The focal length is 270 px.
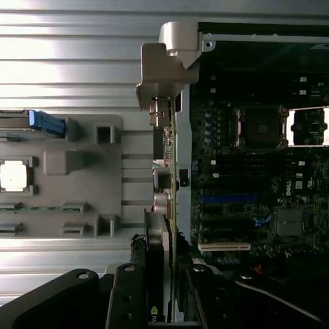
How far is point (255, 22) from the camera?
46.1 centimetres

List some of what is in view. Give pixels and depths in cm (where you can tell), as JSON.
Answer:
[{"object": "gpu", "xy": [165, 179]}, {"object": "board", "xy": [256, 192], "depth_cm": 46.1}, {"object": "tray", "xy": [108, 195], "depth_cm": 44.9}]

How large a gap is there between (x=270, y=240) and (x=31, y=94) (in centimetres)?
47.1

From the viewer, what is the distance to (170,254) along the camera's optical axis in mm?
133

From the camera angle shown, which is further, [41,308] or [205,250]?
[205,250]

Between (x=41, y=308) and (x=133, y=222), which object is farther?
(x=133, y=222)

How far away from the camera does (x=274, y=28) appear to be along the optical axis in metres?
0.301

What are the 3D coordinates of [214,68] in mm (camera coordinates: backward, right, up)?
(-431, 79, 150)

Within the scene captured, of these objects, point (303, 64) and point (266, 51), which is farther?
point (303, 64)

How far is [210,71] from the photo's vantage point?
43.3cm

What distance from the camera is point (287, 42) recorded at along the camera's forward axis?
12.22 inches

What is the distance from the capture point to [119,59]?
44.6 centimetres

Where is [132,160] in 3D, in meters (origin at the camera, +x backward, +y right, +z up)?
(-0.457, -0.056, 0.006)

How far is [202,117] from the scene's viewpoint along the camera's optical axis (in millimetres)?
445

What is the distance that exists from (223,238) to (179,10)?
387mm

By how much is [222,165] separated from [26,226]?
341mm

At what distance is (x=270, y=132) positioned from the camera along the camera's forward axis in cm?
45.7

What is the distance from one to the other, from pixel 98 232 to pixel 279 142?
0.328 m
